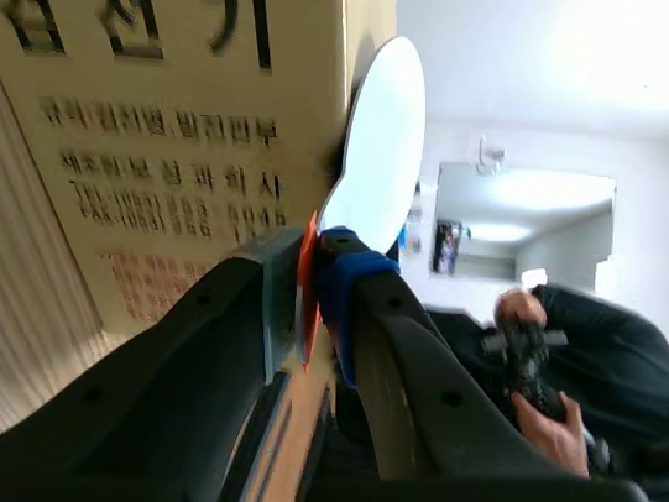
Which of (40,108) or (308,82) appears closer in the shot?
(308,82)

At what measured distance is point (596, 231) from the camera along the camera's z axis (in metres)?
2.482

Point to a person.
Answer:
(611, 357)

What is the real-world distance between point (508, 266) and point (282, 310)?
2704 millimetres

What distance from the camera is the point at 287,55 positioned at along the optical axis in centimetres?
11.5

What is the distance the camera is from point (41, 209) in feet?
0.545

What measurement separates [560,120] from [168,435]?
8.464 ft

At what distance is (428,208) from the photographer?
2577 millimetres

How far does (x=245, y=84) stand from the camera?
0.123 meters

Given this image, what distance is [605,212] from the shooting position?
2448 mm

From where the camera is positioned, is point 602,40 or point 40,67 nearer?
point 40,67

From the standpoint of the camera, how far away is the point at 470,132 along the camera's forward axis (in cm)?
255.3

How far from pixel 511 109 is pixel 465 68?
16.72 inches

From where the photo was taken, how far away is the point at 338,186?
0.133 metres

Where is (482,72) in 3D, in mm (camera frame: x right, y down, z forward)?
(629, -758, 1989)

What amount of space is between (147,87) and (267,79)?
35mm

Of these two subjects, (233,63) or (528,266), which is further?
(528,266)

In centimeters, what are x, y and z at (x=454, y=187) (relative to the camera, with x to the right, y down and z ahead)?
(66.7, -35.4, 265.1)
